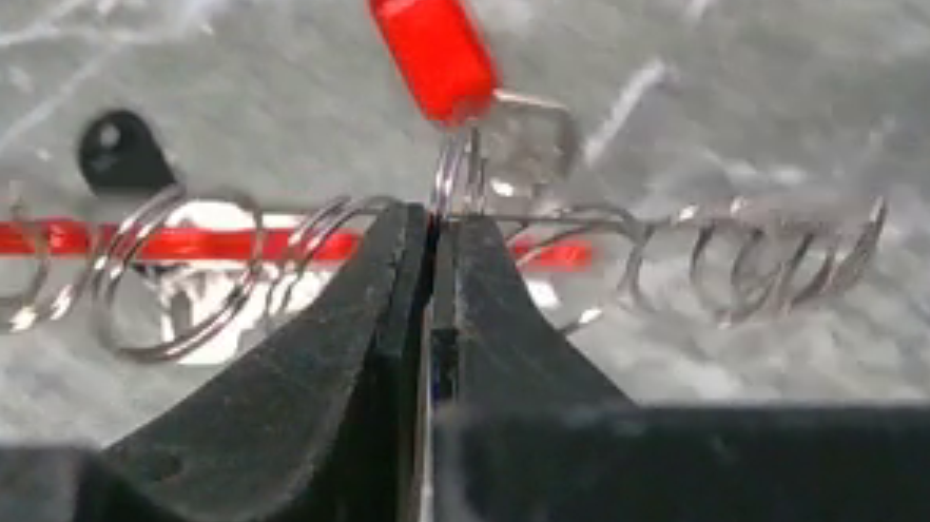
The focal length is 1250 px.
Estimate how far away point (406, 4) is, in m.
0.319
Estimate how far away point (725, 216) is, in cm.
29.5
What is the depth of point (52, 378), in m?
0.326
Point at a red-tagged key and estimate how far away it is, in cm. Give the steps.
Position in the image: (434, 39)
Edge pixels: (396, 56), (469, 19)
Span in the image = √((469 − 396)² + (56 − 19)²) = 82 px
True span ≈ 2.1 cm
Depth = focal length × true span ÷ span in the image = 1250 × 2.1 ÷ 82 = 32.0 cm
